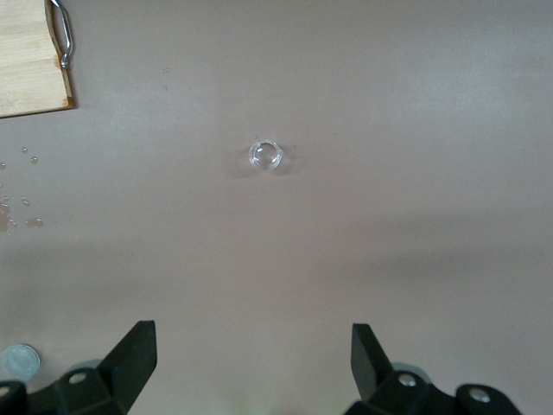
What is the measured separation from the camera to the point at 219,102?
0.549m

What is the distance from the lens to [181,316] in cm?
62.0

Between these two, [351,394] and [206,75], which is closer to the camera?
[206,75]

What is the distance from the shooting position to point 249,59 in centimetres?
53.6

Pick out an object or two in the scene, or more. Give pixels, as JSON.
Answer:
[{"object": "glass", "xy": [265, 156]}]

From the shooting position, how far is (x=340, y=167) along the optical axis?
567mm

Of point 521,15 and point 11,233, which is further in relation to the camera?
point 11,233

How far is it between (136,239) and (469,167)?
59.2cm

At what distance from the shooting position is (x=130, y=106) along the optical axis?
551 millimetres

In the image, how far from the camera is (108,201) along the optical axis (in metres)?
0.581

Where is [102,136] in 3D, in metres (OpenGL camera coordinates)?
(-0.297, 0.123, -0.561)

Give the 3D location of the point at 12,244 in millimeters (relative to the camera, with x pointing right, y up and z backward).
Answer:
(-480, -64, -597)

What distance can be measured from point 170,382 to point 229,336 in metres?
0.154

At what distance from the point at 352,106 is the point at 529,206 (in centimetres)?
35.4

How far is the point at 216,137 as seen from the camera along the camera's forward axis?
1.837 feet

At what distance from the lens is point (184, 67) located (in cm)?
54.0

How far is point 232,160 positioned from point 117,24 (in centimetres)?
28.1
